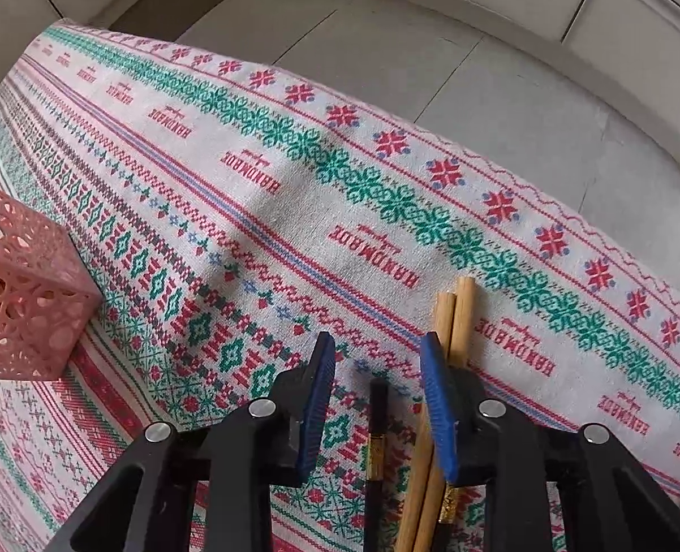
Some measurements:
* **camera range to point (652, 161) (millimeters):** 439
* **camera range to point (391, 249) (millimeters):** 138
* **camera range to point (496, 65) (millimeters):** 504
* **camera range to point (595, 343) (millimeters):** 119
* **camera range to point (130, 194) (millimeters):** 161
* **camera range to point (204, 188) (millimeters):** 153
